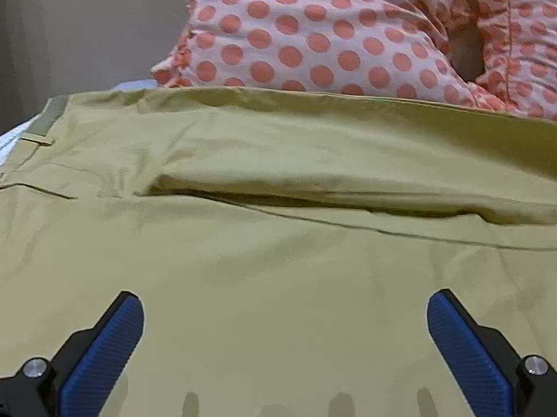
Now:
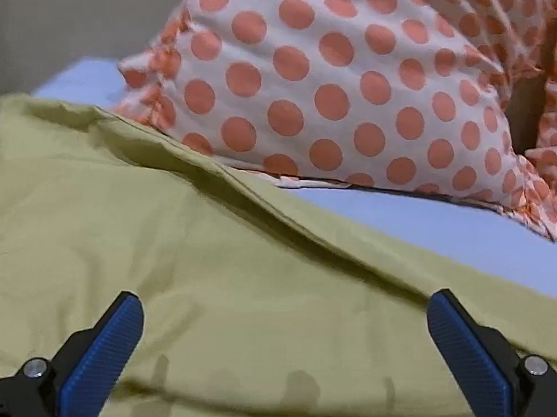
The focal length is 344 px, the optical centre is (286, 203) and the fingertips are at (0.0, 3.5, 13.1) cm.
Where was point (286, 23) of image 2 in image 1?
[252, 16]
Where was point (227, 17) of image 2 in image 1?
[216, 21]
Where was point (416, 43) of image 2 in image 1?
[342, 9]
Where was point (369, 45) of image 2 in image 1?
[308, 18]
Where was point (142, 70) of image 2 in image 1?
[167, 69]
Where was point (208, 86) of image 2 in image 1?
[211, 63]
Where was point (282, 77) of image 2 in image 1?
[256, 47]
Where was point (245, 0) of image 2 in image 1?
[225, 9]
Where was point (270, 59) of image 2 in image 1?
[246, 39]
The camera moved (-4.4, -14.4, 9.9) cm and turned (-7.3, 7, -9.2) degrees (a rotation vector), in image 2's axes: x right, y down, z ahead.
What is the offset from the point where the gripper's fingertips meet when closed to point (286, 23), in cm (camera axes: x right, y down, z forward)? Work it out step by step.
In image 1: (252, 16)
Lens distortion: too large to triangulate
Depth ≈ 24.4 cm
Right of the camera ≈ 0.0 cm
Down from the camera ≈ -14.2 cm
Offset = (right, down, depth) − fingertips = (0.0, -14.2, 24.4) − (0.0, 3.5, 13.1) = (0.0, -17.7, 11.3) cm
Between the fingers? no
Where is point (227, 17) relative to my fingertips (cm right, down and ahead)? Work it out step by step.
In image 1: (216, 21)
Lens distortion: too large to triangulate
Depth ≈ 24.3 cm
Right of the camera ≈ -4.7 cm
Down from the camera ≈ -14.9 cm
Offset = (right, down, depth) − fingertips = (-4.7, -14.9, 24.3) − (0.0, 3.5, 13.1) = (-4.7, -18.4, 11.2) cm
Between the fingers? no
